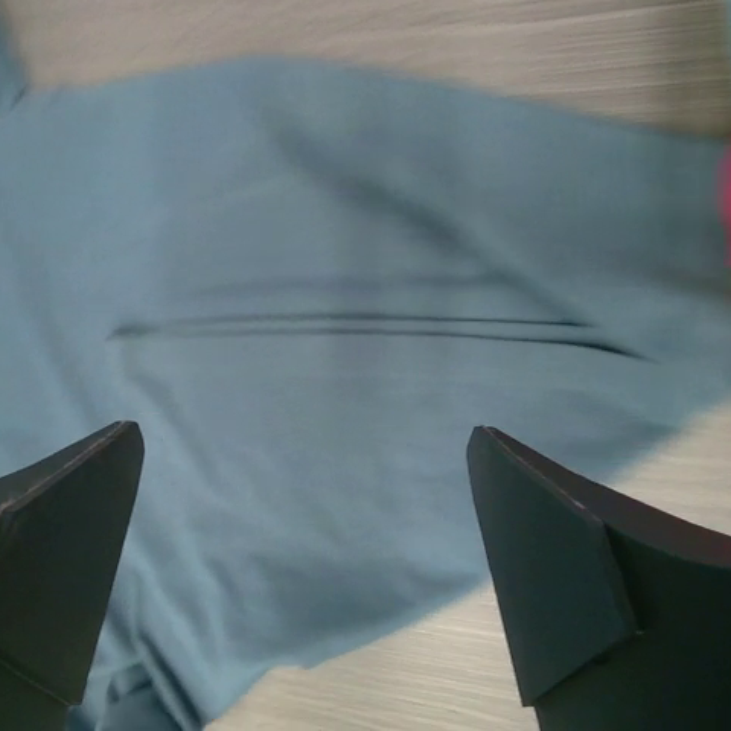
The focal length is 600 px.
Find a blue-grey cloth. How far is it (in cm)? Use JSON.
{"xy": [314, 270], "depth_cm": 31.1}
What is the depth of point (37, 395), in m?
0.373
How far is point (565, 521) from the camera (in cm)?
9.3
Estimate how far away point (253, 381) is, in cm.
33.0
